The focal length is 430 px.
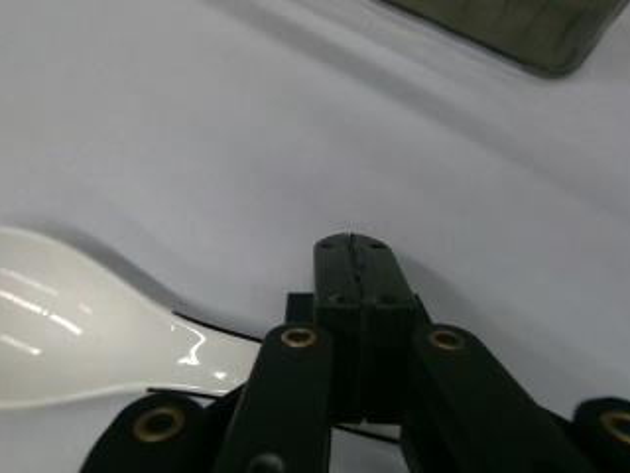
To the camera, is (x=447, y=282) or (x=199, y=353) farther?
(x=447, y=282)

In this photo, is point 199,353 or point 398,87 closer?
point 199,353

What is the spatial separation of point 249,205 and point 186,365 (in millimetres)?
49

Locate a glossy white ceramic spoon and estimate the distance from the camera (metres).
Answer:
(36, 320), 0.093 metres

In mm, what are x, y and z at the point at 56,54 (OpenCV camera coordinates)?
(-90, -63, 145)

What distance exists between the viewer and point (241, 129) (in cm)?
13.1

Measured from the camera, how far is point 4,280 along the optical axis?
0.095 meters

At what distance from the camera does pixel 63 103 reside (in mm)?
138

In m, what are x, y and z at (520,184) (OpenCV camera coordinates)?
(0.057, -0.014, 0.120)

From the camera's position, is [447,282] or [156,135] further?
[156,135]

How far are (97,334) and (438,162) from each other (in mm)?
98

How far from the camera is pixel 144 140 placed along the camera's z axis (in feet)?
0.430

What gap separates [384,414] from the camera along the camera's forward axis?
74 millimetres

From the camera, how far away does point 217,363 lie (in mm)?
88

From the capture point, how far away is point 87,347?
0.091 meters

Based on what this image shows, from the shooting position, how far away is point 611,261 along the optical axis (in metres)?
0.111

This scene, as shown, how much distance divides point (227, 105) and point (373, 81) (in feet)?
0.152

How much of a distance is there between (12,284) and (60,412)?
1.22 inches
